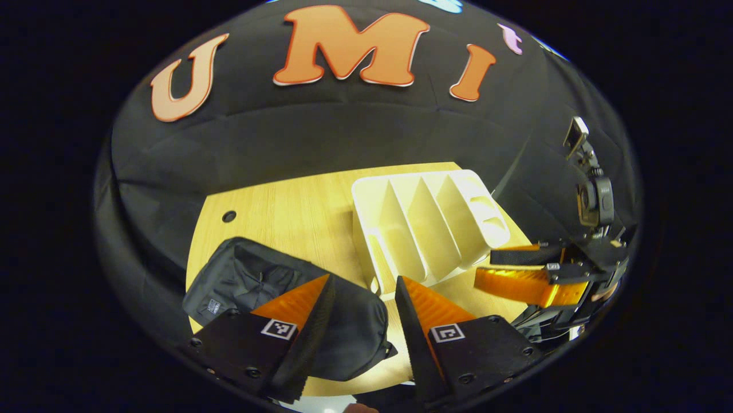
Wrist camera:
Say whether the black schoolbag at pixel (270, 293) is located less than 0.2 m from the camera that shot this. No
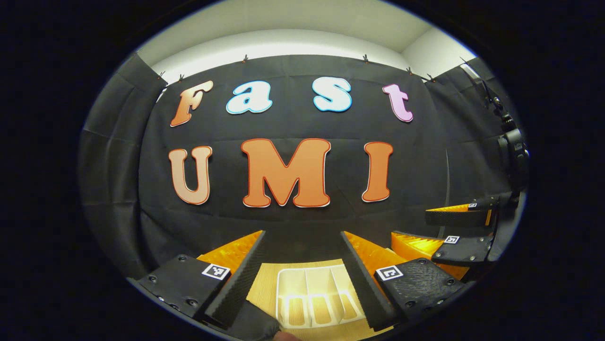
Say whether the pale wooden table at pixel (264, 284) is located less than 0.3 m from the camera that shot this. No
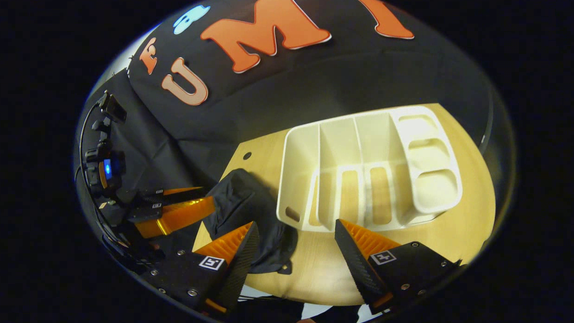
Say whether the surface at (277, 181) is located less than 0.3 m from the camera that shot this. No
